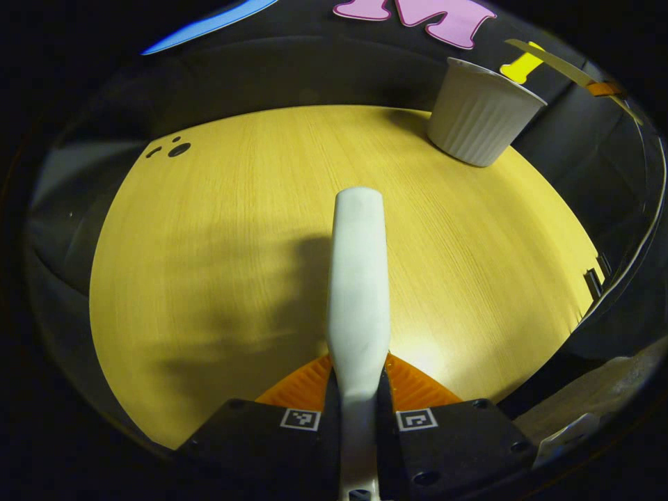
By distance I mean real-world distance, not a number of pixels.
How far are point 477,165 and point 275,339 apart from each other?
0.467 m

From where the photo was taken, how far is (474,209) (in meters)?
0.286

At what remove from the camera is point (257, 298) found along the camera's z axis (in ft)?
0.659

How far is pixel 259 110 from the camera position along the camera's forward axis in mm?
386

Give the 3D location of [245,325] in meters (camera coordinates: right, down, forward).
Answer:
(-0.084, 0.078, 0.187)

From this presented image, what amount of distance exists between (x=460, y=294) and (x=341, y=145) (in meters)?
0.305

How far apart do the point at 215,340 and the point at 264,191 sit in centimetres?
20.5

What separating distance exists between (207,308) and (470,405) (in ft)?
0.740

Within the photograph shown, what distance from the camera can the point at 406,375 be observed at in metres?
0.100

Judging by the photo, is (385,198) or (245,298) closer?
(245,298)

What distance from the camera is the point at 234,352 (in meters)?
0.173

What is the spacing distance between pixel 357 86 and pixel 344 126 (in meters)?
0.143

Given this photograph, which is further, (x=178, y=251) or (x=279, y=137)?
(x=279, y=137)

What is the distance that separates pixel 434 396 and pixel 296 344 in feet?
0.444

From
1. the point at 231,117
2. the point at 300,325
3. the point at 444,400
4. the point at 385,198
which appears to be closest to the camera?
the point at 444,400

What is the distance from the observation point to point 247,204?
25.5 cm

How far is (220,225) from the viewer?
0.238 metres

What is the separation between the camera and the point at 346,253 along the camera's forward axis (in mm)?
119

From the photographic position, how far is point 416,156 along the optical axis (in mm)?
336

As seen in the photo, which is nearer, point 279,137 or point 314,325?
point 314,325

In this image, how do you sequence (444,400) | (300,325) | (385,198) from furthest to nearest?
1. (385,198)
2. (300,325)
3. (444,400)

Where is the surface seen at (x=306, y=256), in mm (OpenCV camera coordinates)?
(-28, 7, 227)

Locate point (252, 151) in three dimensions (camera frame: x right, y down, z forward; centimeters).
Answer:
(-13.4, -17.9, 30.8)
